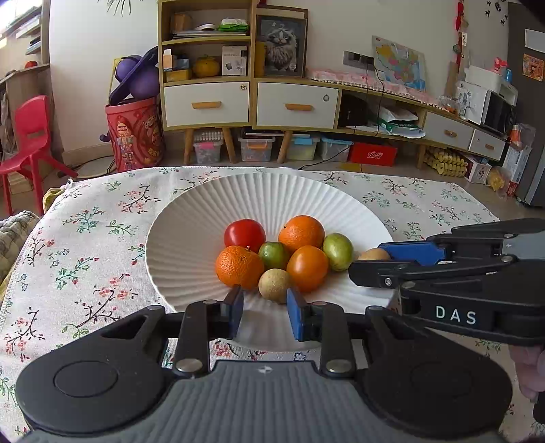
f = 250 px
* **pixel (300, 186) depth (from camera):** 28.1 centimeters.
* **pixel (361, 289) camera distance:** 17.9 centimeters.
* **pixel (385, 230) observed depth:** 21.8 centimeters.
